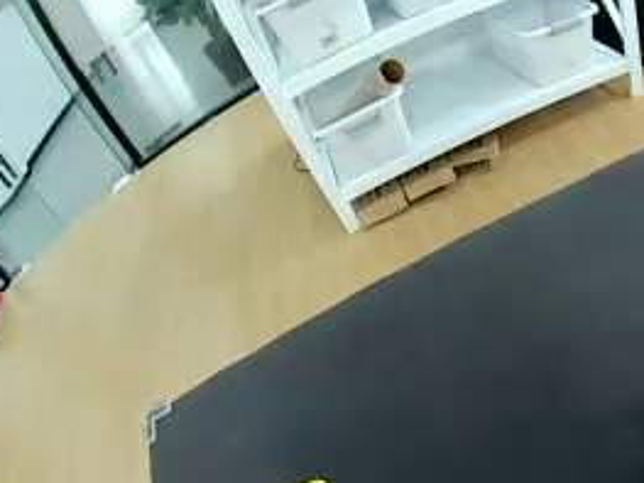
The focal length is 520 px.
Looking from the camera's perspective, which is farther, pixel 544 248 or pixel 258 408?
pixel 258 408

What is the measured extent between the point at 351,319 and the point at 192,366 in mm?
1322

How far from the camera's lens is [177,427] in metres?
0.460

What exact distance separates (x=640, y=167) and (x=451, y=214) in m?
1.133

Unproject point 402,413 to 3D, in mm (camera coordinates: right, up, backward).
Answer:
(54, -122, -352)

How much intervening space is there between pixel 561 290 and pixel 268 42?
1.210 m

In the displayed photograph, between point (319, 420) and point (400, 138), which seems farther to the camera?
point (400, 138)

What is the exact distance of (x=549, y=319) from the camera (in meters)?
0.340

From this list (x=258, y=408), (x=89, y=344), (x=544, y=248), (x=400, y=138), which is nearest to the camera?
(x=544, y=248)

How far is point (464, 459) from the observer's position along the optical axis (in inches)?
11.98

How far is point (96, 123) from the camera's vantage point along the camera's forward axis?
9.335 feet

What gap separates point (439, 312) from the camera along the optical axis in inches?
15.56

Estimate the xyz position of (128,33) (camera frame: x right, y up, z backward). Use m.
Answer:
(-1.214, 1.177, -2.695)

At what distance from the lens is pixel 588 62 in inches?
57.68

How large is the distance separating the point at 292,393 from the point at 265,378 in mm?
36

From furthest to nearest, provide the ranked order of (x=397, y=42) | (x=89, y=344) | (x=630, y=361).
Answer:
(x=89, y=344), (x=397, y=42), (x=630, y=361)

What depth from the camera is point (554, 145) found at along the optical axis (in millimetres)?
1520

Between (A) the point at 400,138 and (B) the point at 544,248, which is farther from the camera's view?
(A) the point at 400,138

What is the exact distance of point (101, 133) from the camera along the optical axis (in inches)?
113.83

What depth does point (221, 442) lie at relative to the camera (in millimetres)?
421

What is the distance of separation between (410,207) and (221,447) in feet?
4.265

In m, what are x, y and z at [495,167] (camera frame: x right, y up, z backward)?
(0.544, 0.242, -1.573)

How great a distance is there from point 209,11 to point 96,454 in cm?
225.4
